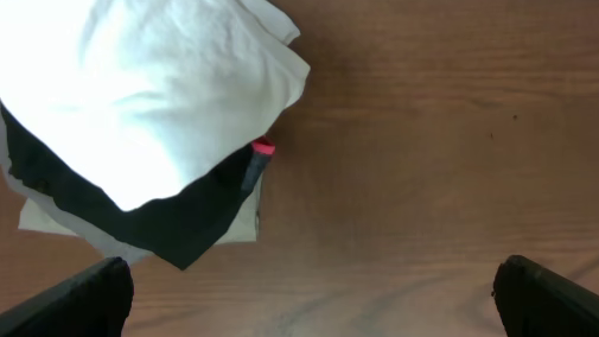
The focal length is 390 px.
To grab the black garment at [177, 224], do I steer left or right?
left
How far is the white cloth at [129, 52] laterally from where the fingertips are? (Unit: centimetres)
13.7 cm left
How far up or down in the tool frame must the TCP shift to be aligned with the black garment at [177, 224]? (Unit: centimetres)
12.9 cm down
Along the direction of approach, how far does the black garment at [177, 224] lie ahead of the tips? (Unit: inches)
7.2 in
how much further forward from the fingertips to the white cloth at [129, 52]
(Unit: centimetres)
21.1 cm
